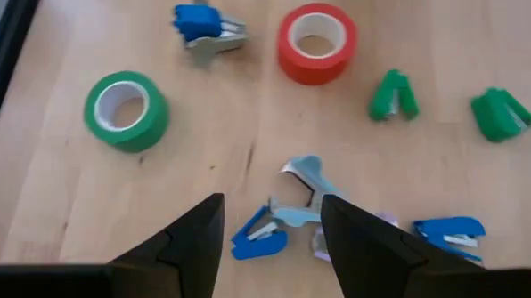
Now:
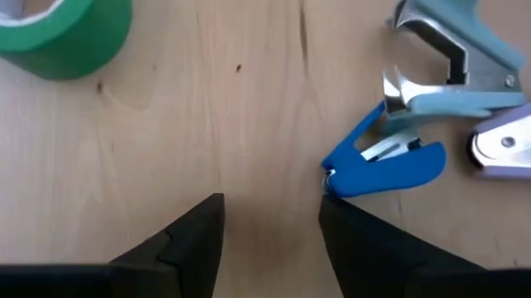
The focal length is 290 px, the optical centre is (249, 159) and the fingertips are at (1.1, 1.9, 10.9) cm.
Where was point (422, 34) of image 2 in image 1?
[297, 177]
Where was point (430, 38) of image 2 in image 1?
[301, 180]
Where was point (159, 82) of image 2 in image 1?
[171, 164]
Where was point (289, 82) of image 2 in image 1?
[235, 181]
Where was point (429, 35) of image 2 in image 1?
[299, 179]
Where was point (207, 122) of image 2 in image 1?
[189, 190]
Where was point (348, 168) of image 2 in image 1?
[241, 244]
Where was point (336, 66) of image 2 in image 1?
[261, 179]
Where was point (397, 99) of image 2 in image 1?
[268, 208]
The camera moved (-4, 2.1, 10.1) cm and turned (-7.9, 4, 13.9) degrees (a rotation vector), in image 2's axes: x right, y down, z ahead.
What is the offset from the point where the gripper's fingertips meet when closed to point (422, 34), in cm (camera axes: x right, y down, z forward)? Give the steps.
In image 1: (297, 177)
Lens distortion: small
Without the rotation = (297, 177) rotated by (7.9, -4, -13.9) degrees = (275, 128)
Shift in x = 275 - 422 = -147 px
Pixels from centre = 275 - 249 = 26 px
Depth = (focal length * move right - pixels from centre * move ahead) / shift = (290 * (-4) - 26 * 10.1) / (-147) = (-1160 - 262.6) / (-147) = -1422.6 / (-147) = 9.7 cm
Right of the camera = (x - centre x) * depth / focal length = (422 - 249) * 9.7 / 290 = 5.8 cm
Down from the camera = (y - centre y) * depth / focal length = (34 - 159) * 9.7 / 290 = -4.2 cm
Offset = (right, down, depth) - fingertips = (5.8, -4.2, 9.7) - (1.1, 1.9, 10.9) = (4.7, -6.1, -1.2) cm
Between the fingers? no
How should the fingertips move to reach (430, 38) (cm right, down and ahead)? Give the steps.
In image 1: (301, 180)
Lens distortion: small
Without the rotation = (301, 180) rotated by (7.9, -4, -13.9) degrees = (279, 130)
Shift in x = 279 - 430 = -151 px
Pixels from centre = 279 - 249 = 30 px
Depth = (focal length * move right - pixels from centre * move ahead) / shift = (290 * (-4) - 30 * 10.1) / (-151) = (-1160 - 303) / (-151) = -1463 / (-151) = 9.7 cm
Right of the camera = (x - centre x) * depth / focal length = (430 - 249) * 9.7 / 290 = 6.1 cm
Down from the camera = (y - centre y) * depth / focal length = (38 - 159) * 9.7 / 290 = -4.0 cm
Offset = (right, down, depth) - fingertips = (6.1, -4.0, 9.7) - (1.1, 1.9, 10.9) = (5.0, -5.9, -1.2) cm
Between the fingers? no
